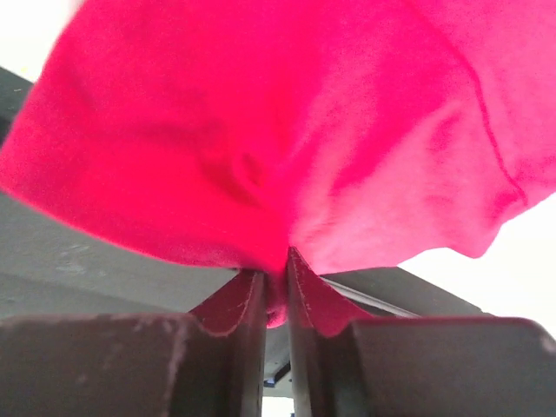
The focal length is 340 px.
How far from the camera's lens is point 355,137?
0.442ft

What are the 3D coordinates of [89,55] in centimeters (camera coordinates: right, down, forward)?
(-5.2, -4.4, 9.3)

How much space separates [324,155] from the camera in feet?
0.44

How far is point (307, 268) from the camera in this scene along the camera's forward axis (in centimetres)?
11.5

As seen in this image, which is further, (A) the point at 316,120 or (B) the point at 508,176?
(B) the point at 508,176

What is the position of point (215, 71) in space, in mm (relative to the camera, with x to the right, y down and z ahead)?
(-20, -44, 105)

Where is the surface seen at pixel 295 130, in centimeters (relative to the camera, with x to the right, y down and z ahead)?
(0.6, -3.0, 12.3)

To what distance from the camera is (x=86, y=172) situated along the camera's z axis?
0.11m

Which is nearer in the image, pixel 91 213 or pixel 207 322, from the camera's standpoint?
pixel 207 322

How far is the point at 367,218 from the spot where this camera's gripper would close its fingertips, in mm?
48

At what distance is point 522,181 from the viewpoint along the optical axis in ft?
0.57

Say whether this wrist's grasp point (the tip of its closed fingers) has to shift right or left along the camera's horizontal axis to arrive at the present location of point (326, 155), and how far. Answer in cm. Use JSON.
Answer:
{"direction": "right", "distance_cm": 2.0}

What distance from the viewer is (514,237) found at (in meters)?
0.22

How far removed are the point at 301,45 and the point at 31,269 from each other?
0.13 meters

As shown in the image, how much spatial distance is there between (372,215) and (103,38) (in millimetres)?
126

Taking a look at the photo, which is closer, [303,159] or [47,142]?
[47,142]

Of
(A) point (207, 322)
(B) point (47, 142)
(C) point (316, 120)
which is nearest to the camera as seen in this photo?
(A) point (207, 322)

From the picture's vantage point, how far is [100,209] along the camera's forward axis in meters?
0.12

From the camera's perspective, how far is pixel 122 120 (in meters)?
0.11

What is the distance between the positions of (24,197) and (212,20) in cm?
8.3

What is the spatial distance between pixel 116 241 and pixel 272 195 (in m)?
0.06

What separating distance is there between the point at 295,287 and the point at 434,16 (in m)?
0.10

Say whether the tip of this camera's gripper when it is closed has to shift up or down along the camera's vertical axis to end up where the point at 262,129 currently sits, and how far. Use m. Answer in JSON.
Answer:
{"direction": "up", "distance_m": 0.047}

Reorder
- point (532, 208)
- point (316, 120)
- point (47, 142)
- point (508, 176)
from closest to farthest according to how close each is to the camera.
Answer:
point (47, 142) → point (316, 120) → point (508, 176) → point (532, 208)

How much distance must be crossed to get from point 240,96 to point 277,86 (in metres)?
0.01

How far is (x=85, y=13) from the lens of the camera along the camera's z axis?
0.09 metres

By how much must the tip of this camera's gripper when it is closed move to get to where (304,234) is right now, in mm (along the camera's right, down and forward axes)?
(13, -8, 2)
